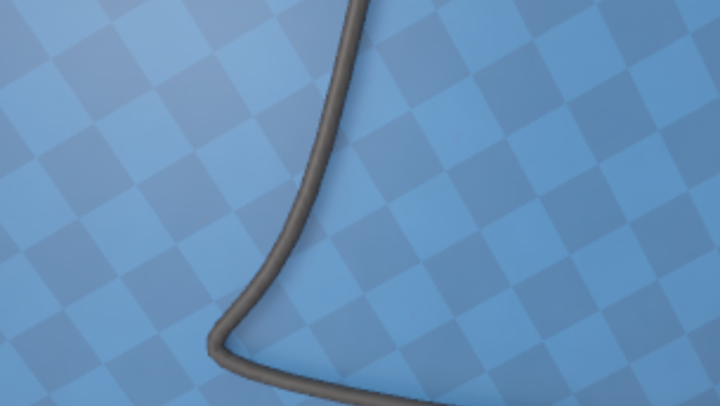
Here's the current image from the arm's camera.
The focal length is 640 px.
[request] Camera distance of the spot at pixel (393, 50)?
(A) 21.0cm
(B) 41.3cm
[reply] A
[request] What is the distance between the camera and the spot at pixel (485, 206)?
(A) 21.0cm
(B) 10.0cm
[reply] A
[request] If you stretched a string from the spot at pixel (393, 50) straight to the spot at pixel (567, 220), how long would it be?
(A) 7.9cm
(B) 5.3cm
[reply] A
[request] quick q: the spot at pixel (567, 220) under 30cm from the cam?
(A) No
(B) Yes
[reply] B
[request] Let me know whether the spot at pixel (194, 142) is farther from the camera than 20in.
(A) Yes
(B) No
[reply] B
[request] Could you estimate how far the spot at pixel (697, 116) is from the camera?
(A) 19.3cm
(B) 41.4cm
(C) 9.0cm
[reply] A
